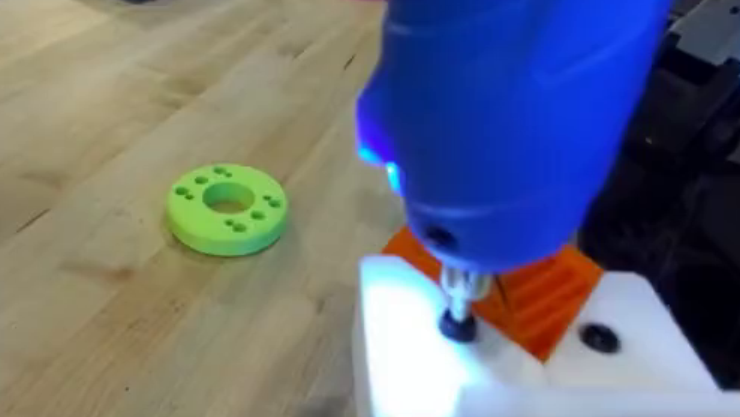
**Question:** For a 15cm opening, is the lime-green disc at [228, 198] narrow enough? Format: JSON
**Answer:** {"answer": true}

